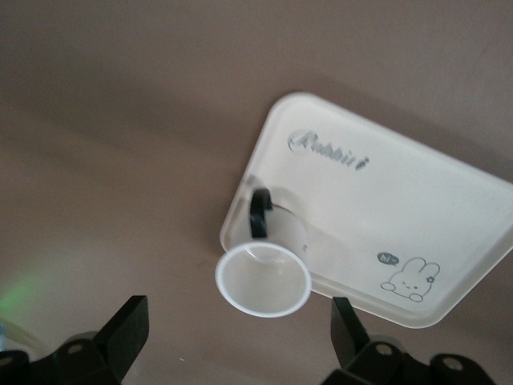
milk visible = No.
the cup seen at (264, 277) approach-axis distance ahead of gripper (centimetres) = 20.8
